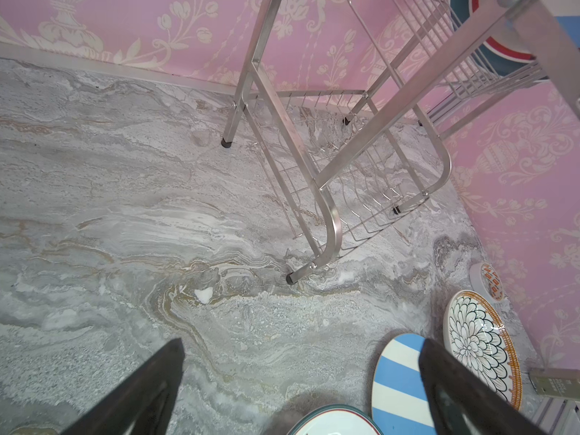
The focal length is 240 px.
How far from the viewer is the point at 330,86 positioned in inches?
21.55

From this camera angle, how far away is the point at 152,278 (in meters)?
0.290

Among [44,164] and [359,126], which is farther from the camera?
[359,126]

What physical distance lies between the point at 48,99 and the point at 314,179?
1.121 ft

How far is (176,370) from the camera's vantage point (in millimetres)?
91

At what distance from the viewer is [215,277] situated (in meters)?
0.320

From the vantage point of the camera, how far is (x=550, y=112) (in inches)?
21.92

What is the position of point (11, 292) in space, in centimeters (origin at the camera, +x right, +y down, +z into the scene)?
(-25.6, 6.4, 23.8)

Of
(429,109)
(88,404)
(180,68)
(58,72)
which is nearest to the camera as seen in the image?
(88,404)

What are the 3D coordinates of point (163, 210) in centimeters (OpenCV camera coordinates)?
(-16.2, -0.8, 32.3)

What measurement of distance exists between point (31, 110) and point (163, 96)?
149mm

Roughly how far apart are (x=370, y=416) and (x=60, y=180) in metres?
0.481

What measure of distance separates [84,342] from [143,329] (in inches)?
1.86

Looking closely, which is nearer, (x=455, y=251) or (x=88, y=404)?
(x=88, y=404)

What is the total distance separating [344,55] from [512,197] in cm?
57.9

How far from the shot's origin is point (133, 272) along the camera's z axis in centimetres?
28.4

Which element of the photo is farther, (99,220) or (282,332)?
(282,332)

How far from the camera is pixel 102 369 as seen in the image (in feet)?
0.801

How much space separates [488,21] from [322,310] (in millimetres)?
340

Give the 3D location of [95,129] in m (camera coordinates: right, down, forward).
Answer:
(-0.248, -0.105, 0.323)

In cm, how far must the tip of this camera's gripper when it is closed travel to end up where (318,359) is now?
28.0

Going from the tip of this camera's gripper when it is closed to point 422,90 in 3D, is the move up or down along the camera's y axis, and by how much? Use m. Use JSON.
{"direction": "up", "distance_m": 0.124}

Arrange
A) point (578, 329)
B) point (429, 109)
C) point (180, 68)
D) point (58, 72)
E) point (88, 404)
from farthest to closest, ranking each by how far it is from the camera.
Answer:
point (429, 109), point (578, 329), point (180, 68), point (58, 72), point (88, 404)

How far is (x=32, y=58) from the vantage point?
32.5 cm

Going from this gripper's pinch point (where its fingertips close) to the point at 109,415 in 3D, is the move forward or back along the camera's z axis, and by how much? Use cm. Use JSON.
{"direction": "back", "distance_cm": 3.3}

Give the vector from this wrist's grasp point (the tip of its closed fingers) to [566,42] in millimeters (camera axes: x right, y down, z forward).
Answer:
(124, -125, 10)

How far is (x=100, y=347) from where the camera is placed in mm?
250
